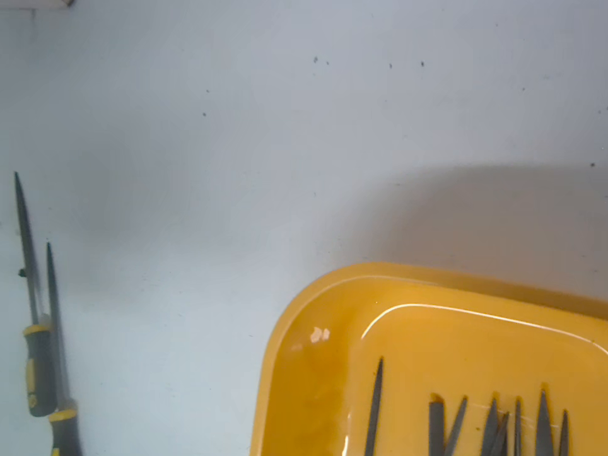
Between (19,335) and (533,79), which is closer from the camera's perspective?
(533,79)

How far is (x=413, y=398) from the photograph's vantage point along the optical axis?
0.666ft

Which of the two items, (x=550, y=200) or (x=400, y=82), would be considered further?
(x=400, y=82)

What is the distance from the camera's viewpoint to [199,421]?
266 mm

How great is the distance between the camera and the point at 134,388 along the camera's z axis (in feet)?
0.96

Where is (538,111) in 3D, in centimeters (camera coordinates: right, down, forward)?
(11.0, -5.0, 19.0)

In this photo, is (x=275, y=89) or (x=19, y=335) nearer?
(x=275, y=89)

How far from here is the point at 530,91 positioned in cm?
19.3

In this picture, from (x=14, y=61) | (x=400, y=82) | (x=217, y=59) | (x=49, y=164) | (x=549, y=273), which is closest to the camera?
(x=549, y=273)

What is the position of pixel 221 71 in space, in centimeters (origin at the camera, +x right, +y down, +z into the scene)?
(-4.8, -8.8, 27.6)

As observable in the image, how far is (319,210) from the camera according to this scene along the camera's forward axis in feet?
0.78

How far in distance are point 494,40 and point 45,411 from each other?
358 mm

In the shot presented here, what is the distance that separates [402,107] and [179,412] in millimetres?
219

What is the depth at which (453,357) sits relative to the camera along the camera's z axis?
7.72 inches

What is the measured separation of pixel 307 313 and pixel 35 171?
0.28 meters

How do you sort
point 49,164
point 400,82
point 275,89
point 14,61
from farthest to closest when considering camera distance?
point 14,61 > point 49,164 > point 275,89 > point 400,82

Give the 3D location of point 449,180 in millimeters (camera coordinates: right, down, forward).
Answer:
(73, -21, 206)

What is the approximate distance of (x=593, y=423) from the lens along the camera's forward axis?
0.17 metres

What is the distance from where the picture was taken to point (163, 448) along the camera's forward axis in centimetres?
27.8

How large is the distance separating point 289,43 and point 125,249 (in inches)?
6.53

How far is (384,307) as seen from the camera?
21.4cm

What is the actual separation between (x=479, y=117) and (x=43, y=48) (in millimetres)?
325

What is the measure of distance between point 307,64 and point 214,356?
170 mm
